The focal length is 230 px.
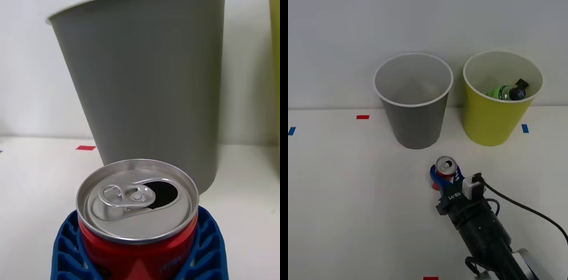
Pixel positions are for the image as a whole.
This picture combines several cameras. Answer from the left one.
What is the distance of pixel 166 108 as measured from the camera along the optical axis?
0.224m

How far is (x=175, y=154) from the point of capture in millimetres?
252

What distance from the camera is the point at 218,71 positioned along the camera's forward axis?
0.803 feet

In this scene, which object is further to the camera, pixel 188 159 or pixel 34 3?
pixel 34 3

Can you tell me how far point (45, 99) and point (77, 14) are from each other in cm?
40.3

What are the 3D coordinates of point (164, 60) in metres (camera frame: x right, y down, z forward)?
(0.021, -0.069, 0.198)

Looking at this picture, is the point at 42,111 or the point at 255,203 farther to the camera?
the point at 42,111

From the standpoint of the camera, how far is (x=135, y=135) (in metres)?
0.241

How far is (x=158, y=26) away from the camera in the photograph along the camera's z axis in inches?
7.13

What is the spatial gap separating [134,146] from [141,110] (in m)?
0.044

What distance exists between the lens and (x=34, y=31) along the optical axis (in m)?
0.464

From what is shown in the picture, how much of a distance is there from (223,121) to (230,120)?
0.038ft

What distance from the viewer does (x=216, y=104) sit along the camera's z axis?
0.866 ft

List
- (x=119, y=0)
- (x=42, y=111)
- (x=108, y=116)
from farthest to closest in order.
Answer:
(x=42, y=111)
(x=108, y=116)
(x=119, y=0)

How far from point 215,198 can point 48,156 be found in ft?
1.151

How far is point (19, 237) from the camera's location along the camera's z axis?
0.276 meters

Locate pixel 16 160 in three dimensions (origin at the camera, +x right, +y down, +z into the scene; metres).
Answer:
(-0.268, 0.044, 0.491)
